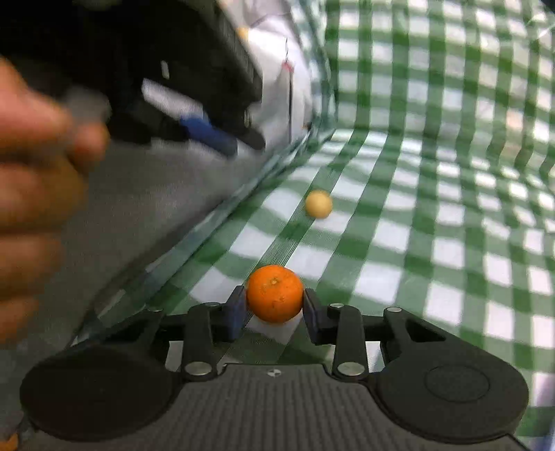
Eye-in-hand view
Q1. If you were aiming the camera, would you swing it left or right to put the green-and-white checked cloth at pixel (433,214) dead centre?
A1. right

Q2. If a pan meant to centre the green-and-white checked cloth at pixel (433,214) went the right way but far too far, which edge of the view would the green-and-white checked cloth at pixel (433,214) drift toward, right or left?
A2. left

Q3. Towing the pale yellow ball-shaped fruit at pixel (318,204) and the small orange at pixel (274,293) away from the lens together, is the pale yellow ball-shaped fruit at pixel (318,204) the trailing one?
A3. no

